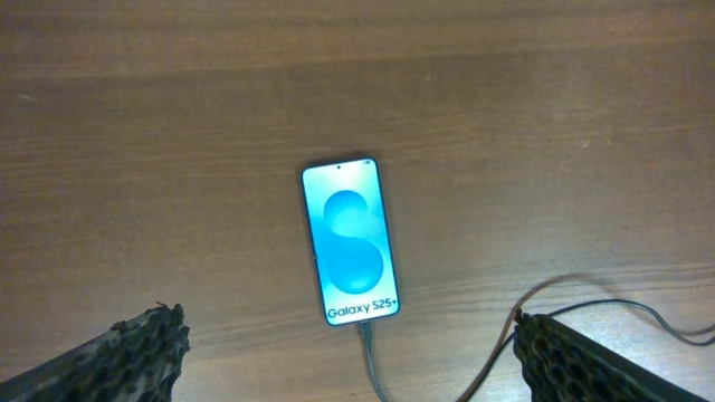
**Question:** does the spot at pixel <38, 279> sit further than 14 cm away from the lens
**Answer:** Yes.

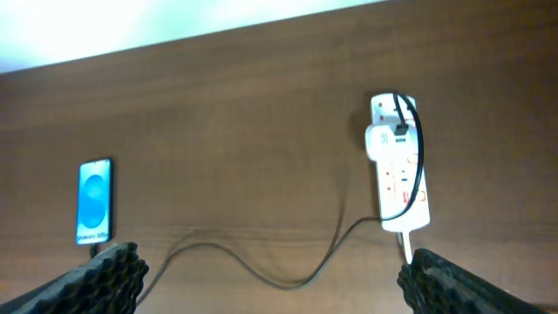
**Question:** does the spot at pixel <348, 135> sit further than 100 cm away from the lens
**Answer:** No.

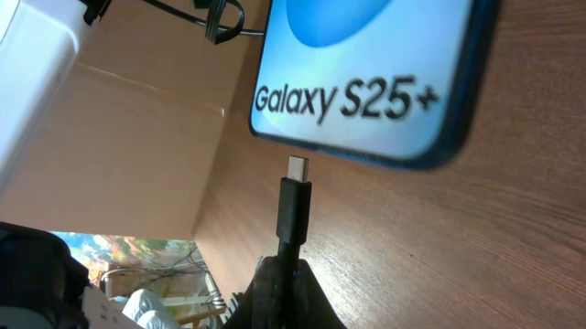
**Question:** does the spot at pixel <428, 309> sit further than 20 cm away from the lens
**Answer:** Yes.

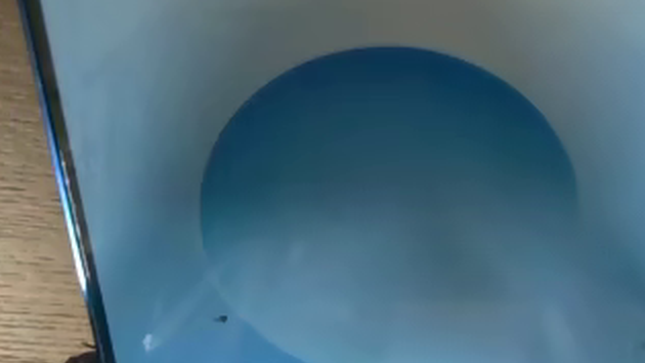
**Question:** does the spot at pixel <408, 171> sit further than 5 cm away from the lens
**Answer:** Yes.

